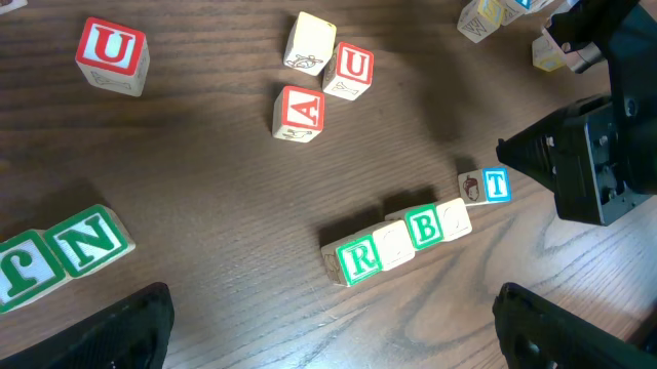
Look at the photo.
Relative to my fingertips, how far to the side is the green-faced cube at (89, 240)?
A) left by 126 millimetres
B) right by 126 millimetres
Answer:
A
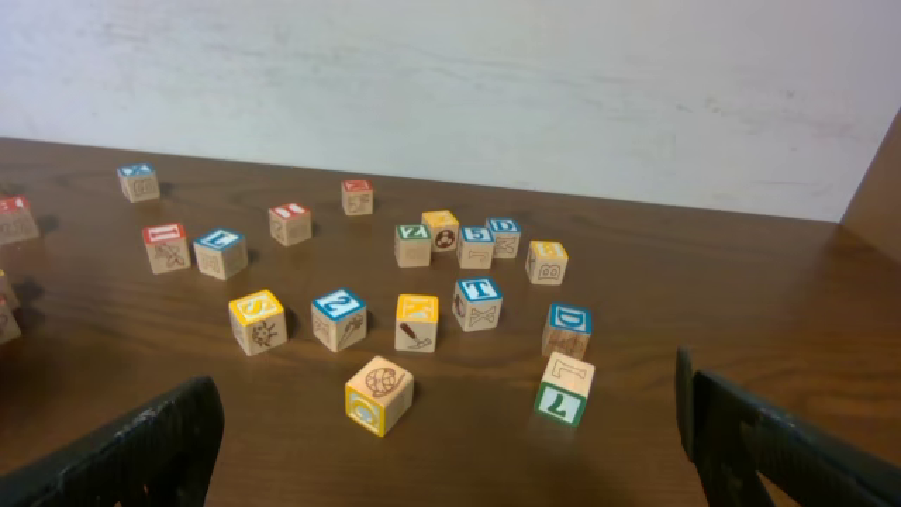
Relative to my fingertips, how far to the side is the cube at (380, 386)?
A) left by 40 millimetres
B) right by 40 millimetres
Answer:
A
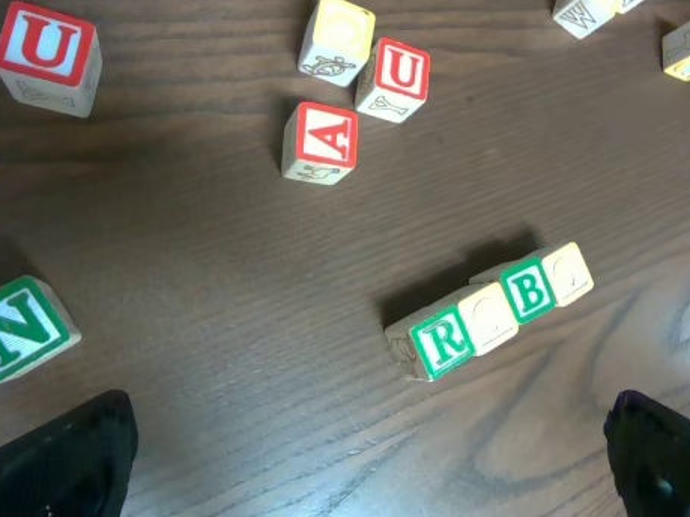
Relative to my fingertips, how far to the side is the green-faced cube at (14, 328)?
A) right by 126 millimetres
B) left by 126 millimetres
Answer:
B
